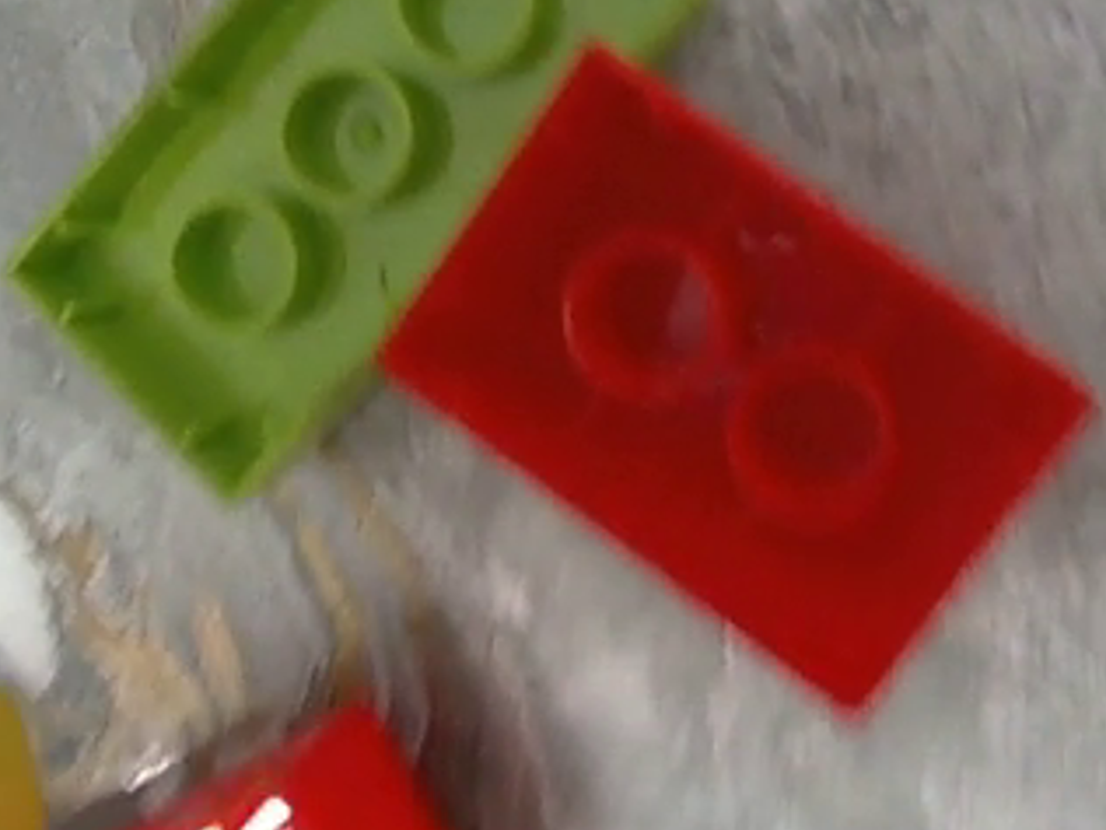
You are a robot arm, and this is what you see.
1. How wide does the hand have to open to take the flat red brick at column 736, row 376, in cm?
3.1 cm, roughly.
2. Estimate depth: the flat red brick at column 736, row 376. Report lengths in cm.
Close to 10.8 cm.
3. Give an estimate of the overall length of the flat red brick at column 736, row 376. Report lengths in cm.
Best guess, 4.7 cm.
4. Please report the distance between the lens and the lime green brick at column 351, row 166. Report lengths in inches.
Maybe 4.9 in.
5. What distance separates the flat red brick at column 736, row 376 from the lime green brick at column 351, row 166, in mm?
Around 42 mm, point to point.
